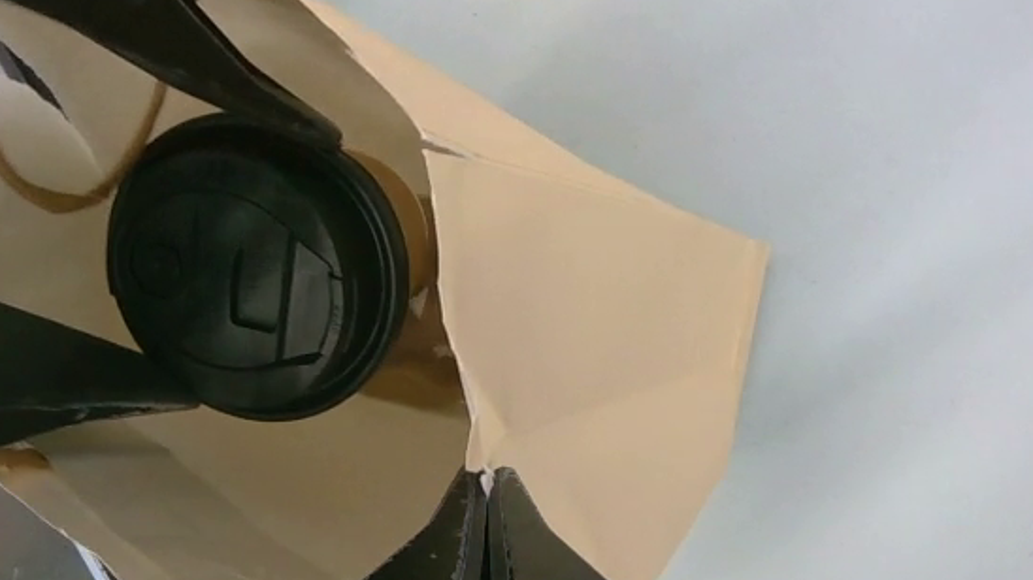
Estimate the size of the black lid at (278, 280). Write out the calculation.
Actual span ≈ 8.2 cm
Opposite edges: (110, 227), (399, 319)
Apparent span = √((399 - 110)² + (319 - 227)²) = 303 px
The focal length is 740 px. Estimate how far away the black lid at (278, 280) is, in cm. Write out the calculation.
Distance from the camera = focal length · actual span / apparent span = 740 · 8.2 / 303 = 20.0 cm
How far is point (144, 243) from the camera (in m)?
0.201
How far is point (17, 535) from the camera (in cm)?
48.6
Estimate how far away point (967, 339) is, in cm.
38.4
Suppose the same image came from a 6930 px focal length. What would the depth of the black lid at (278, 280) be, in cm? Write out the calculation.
Distance from the camera = focal length · actual span / apparent span = 6930 · 8.2 / 303 = 187.5 cm
